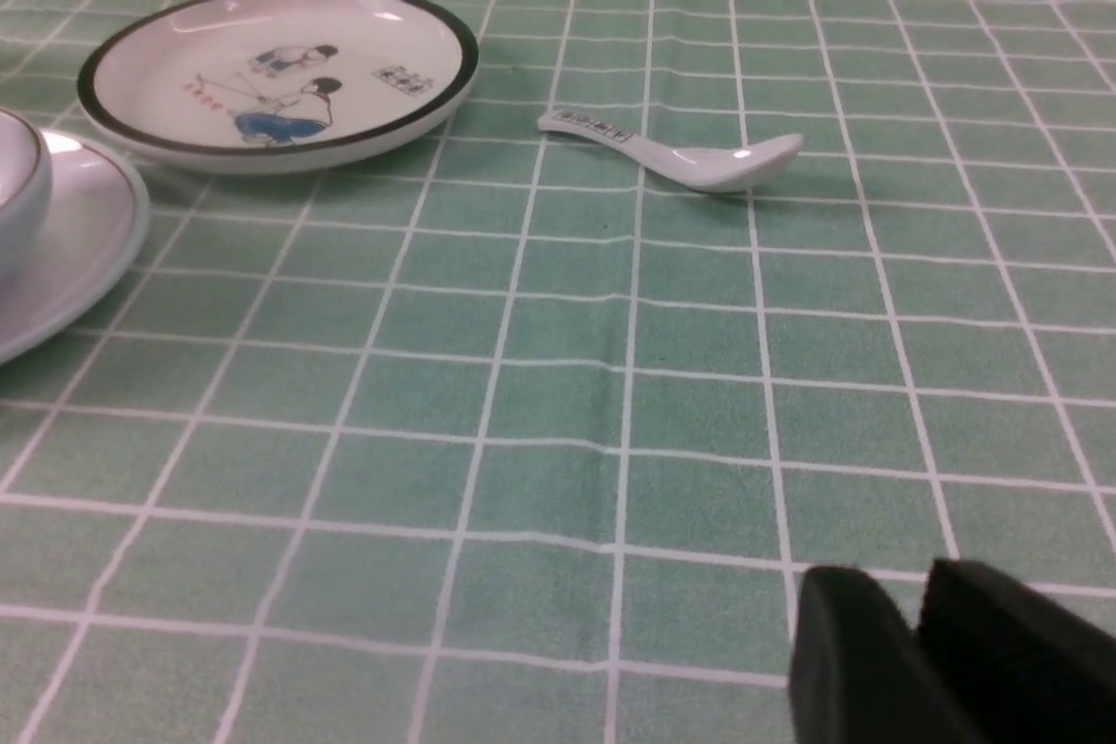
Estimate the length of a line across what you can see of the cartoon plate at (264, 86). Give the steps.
Real size ≈ 18.3 cm
Opposite edges: (78, 87), (470, 87)
Size in pixels = 470 - 78 = 392 px
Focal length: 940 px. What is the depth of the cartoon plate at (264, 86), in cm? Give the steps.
Distance = focal length * real size / size in pixels = 940 * 18.3 / 392 = 43.9 cm
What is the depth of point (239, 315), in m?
0.355
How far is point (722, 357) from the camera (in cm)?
33.9
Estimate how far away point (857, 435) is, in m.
0.312
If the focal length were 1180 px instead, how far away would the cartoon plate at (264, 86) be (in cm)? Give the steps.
Distance = focal length * real size / size in pixels = 1180 * 18.3 / 392 = 55.1 cm
